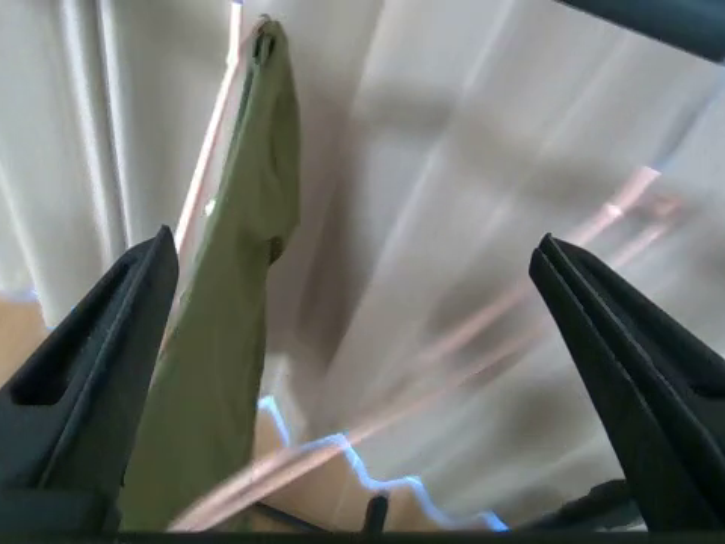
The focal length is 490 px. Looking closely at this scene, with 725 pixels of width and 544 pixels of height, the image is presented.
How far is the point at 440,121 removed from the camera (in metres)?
0.528

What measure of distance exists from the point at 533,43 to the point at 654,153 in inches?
6.93

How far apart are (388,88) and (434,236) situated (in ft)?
0.717

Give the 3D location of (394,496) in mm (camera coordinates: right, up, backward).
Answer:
(72, -503, -1093)

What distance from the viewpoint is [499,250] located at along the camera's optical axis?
25.48 inches

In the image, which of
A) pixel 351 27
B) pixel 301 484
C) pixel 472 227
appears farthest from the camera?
pixel 301 484

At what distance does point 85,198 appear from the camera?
680mm

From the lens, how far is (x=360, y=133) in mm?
551

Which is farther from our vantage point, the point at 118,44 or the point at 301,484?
the point at 301,484

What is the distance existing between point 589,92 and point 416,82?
163mm

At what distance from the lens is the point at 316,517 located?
1000 mm

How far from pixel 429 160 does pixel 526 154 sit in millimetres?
104

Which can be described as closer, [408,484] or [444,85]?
[444,85]

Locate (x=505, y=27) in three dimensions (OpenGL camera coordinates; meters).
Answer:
(0.127, 0.219, -0.445)

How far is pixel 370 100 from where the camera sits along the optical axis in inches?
20.22

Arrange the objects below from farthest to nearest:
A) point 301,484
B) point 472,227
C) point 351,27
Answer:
point 301,484 → point 472,227 → point 351,27

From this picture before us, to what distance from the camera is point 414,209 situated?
62.7 centimetres

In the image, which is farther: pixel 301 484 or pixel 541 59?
pixel 301 484

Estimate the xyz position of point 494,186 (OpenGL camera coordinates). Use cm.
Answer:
(15.1, 9.8, -57.5)

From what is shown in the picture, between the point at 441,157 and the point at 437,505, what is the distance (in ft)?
3.162

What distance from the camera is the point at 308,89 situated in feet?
1.713

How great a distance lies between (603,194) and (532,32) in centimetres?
20.5

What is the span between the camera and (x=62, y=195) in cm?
65.9
